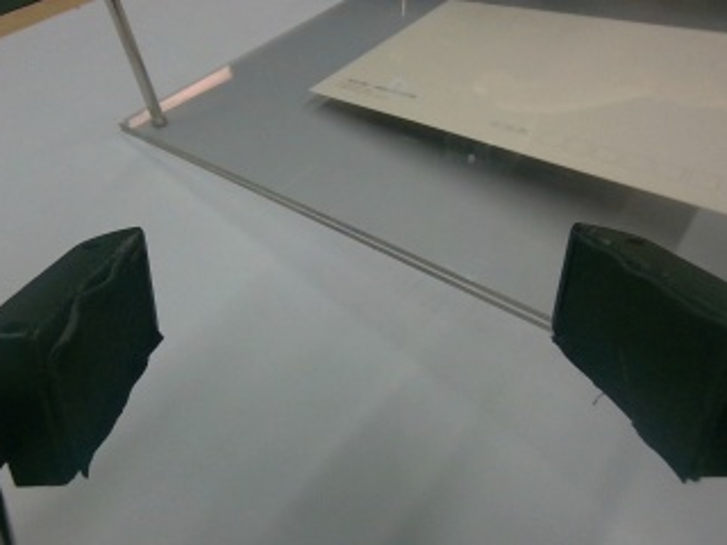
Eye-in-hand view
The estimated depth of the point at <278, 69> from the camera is 0.27 meters.
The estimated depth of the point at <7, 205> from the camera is 0.20 meters.
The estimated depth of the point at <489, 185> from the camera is 0.21 meters.
